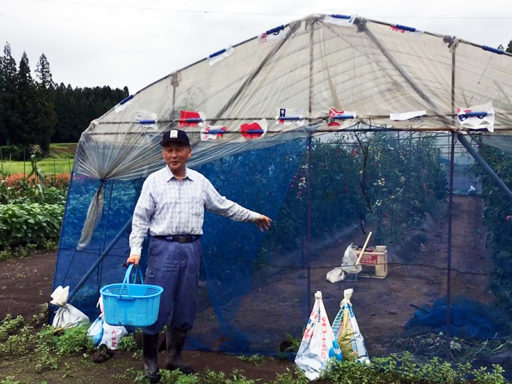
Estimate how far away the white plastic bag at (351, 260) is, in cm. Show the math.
Opposite edges: (348, 244), (356, 273)
Actual size ≈ 28.4 cm
Apparent size = √((356 − 348)² + (273 − 244)²) = 30 px
Focal length ≈ 510 px
Depth = focal length × actual size / apparent size = 510 × 28.4 / 30 = 482.8 cm
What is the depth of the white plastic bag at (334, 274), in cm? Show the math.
Opposite edges: (325, 276), (345, 276)
Actual size ≈ 19.2 cm
Apparent size = 345 − 325 = 20 px
Depth = focal length × actual size / apparent size = 510 × 19.2 / 20 = 489.6 cm
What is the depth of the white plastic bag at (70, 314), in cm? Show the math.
Opposite edges: (52, 325), (88, 317)
Actual size ≈ 35.5 cm
Apparent size = √((88 − 52)² + (325 − 317)²) = 37 px
Depth = focal length × actual size / apparent size = 510 × 35.5 / 37 = 489.3 cm
